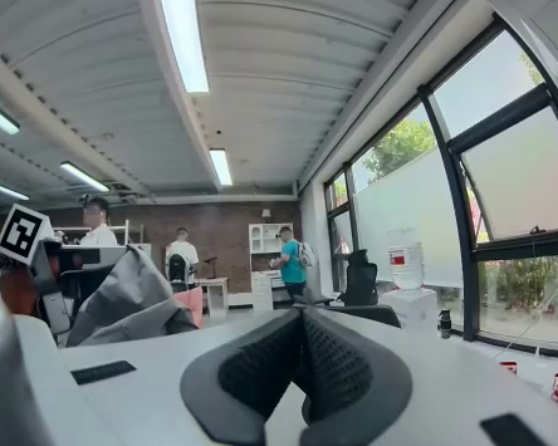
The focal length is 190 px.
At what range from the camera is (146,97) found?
192.2 centimetres

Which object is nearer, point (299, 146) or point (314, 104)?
point (314, 104)

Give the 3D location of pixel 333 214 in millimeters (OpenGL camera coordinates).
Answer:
(1180, 185, -3989)

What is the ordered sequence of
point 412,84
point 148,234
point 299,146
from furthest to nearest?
point 148,234 → point 299,146 → point 412,84

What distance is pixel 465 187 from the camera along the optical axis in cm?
111.6

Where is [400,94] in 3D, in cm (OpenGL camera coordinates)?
(131.2, 141.3, -157.8)

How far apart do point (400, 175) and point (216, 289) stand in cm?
451.9

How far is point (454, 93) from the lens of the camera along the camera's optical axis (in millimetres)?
1106

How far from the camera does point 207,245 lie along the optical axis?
195.16 inches

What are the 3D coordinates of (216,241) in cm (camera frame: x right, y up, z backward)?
(-165.8, -50.8, -499.7)

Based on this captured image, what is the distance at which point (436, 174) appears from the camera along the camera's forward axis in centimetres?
148.7

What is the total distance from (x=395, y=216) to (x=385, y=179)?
1.808ft

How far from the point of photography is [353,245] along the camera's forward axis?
117.87 inches

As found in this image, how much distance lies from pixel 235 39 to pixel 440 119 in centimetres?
210.9

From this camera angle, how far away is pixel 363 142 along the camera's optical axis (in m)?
2.626

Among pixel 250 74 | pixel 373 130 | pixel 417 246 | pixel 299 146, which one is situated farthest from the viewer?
pixel 299 146

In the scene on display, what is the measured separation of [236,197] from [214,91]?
3212mm

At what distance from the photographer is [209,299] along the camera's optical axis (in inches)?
172.51

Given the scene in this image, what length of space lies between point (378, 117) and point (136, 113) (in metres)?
3.334

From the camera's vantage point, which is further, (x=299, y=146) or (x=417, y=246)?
(x=299, y=146)

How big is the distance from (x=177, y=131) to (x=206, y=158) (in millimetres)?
666

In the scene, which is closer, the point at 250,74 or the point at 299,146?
the point at 250,74

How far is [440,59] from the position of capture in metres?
1.029
